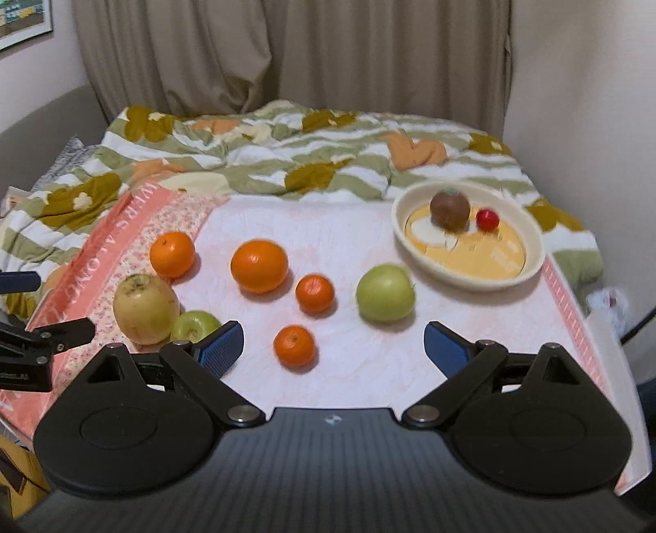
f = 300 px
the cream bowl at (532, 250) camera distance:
32 centimeters
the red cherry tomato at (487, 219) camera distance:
36 centimeters
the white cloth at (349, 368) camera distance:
25 centimeters
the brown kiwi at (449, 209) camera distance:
36 centimeters
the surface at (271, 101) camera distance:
134 centimeters
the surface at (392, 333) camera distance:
27 centimeters
